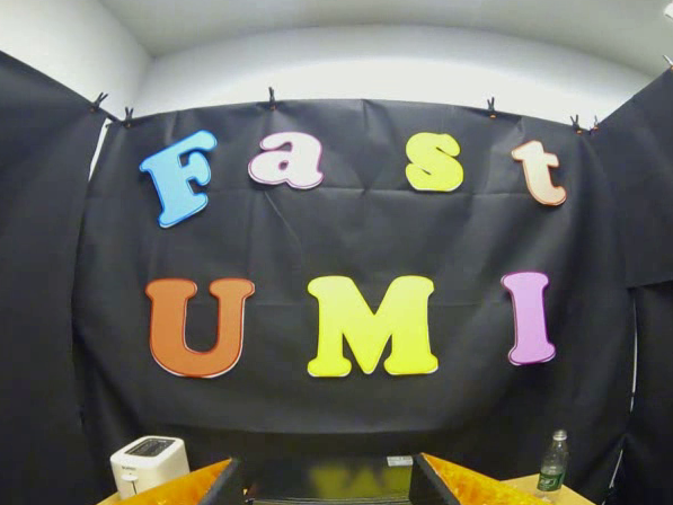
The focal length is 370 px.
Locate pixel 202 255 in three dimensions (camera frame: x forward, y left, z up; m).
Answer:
(0.934, 0.364, 0.000)

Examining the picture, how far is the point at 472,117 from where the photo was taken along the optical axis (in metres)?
1.189

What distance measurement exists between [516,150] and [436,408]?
39.49 inches

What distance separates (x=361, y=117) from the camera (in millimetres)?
1136

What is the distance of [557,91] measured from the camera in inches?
54.04

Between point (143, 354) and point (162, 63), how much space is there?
1.566 meters

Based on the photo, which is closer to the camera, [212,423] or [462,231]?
[212,423]

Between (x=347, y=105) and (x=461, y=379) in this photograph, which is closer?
(x=461, y=379)

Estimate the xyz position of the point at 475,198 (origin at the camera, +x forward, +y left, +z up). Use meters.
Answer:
(1.052, -0.426, 0.200)

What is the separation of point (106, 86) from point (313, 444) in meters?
1.733

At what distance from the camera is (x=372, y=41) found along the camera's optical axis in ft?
4.735

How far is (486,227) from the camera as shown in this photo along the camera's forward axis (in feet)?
3.273

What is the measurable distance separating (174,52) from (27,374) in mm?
1758

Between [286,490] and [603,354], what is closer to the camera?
[286,490]

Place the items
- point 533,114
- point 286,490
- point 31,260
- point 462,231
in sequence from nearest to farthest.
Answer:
point 286,490 → point 31,260 → point 462,231 → point 533,114

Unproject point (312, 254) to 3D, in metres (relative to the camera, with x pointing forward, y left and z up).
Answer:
(0.954, 0.063, -0.004)

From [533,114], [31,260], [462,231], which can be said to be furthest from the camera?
[533,114]

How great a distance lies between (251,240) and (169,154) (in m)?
0.448

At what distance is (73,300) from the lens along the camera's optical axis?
82.3 cm

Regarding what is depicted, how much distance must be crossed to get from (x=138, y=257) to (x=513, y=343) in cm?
107.0

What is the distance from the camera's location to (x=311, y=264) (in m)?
0.944

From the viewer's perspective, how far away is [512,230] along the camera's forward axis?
0.991m

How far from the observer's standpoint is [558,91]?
4.505ft
